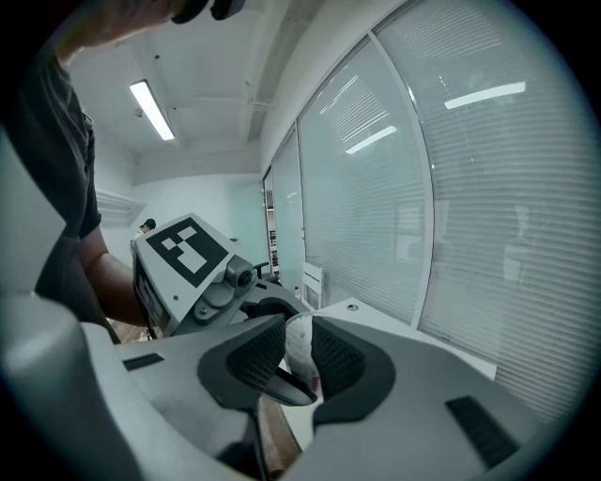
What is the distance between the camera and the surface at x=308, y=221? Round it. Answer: Approximately 125 centimeters.
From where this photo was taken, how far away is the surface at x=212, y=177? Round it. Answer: Approximately 255 centimeters.
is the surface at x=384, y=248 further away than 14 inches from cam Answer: Yes.
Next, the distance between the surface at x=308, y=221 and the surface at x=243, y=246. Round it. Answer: Approximately 210 centimeters.
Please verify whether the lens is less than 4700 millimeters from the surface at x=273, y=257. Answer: Yes.
